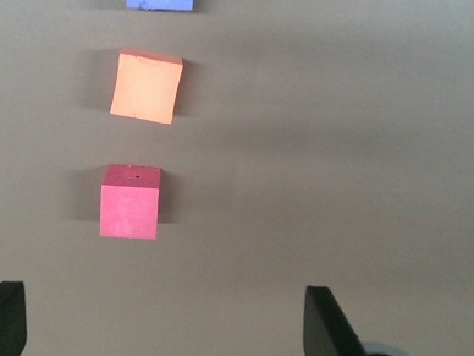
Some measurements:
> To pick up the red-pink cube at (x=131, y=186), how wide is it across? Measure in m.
0.060
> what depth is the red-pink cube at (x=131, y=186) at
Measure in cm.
49.2
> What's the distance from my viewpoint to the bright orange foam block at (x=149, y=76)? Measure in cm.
46.0
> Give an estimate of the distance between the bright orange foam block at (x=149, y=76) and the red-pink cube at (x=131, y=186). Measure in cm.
11.7
